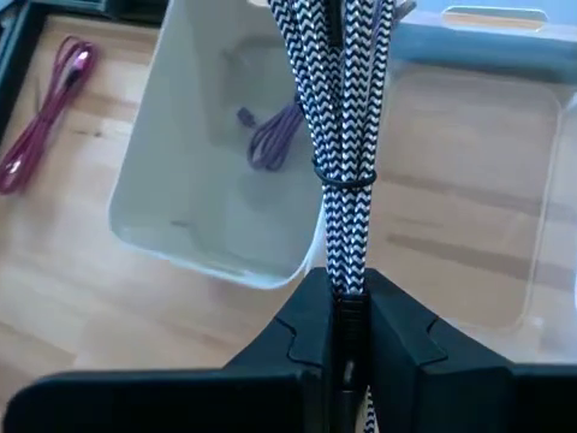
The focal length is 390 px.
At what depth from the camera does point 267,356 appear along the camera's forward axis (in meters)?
0.06

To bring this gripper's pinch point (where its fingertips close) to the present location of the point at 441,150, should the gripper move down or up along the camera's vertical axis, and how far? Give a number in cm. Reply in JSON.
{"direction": "up", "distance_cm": 6.5}

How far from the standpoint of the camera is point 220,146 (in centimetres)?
32.8

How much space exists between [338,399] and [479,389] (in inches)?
1.88

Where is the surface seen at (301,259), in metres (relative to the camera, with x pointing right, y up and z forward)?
(0.010, -0.032, 0.292)

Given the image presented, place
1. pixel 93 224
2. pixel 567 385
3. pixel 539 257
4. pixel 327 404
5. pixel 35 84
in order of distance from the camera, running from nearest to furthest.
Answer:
pixel 567 385 < pixel 327 404 < pixel 539 257 < pixel 93 224 < pixel 35 84

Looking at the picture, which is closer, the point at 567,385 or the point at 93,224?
the point at 567,385

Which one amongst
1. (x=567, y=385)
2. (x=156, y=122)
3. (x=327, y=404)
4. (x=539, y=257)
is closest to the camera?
(x=567, y=385)

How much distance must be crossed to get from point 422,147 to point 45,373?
37.2 centimetres

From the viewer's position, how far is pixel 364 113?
0.08m

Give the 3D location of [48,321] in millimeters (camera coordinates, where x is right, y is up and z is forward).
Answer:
(-215, -95, 361)

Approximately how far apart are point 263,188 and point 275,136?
49mm

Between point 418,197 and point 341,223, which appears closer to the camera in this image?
point 341,223

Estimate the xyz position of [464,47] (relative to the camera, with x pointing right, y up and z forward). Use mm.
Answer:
(119, 114, 253)

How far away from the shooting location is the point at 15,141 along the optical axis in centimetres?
40.9

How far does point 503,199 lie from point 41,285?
0.40 meters

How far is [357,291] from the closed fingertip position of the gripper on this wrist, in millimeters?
24

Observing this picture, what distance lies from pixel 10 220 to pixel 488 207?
0.43 m

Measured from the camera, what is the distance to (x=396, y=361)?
67mm

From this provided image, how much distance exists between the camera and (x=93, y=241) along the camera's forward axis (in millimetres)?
360

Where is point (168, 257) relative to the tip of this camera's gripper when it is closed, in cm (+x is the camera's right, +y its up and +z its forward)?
(-8.9, -0.7, 13.3)

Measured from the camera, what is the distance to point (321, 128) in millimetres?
84

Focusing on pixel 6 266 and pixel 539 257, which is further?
pixel 6 266

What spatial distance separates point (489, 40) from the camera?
0.23 metres

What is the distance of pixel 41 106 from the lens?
40.6cm

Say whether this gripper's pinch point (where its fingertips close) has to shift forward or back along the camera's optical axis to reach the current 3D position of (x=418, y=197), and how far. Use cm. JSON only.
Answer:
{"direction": "forward", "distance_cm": 16.5}

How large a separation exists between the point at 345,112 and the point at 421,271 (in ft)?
0.69
